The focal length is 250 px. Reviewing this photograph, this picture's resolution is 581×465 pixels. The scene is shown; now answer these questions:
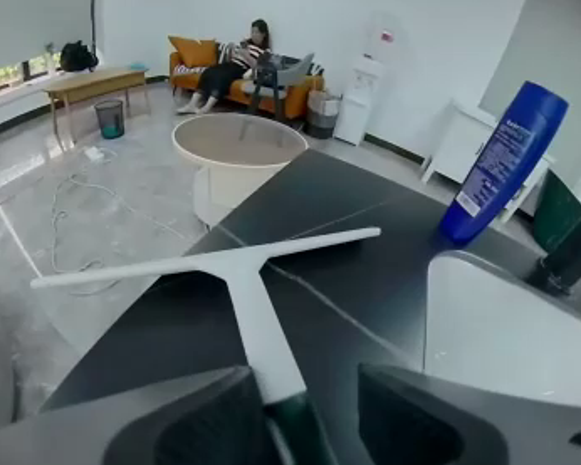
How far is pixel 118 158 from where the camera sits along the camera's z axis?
1.567 metres

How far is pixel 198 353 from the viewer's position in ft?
0.422

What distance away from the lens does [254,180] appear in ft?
3.103

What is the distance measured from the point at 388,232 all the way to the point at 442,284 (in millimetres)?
72

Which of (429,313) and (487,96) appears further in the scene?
(487,96)

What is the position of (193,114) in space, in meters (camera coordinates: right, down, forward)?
(-0.954, -1.161, 2.329)

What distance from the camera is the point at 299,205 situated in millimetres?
244

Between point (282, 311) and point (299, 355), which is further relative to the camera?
point (282, 311)

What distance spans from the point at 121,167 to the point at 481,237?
1880mm

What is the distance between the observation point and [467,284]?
0.708 ft

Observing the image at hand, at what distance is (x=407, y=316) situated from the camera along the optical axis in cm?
16.9

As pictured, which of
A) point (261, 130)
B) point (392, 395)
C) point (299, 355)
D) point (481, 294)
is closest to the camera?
point (392, 395)

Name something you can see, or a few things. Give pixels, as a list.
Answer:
- squeegee [239, 276]

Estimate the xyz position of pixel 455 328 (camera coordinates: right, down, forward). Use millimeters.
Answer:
(136, 78, 175)

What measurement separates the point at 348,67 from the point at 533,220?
8.595 feet

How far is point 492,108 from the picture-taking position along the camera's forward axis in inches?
77.65

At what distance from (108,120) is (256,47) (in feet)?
5.484

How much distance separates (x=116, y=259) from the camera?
989 mm
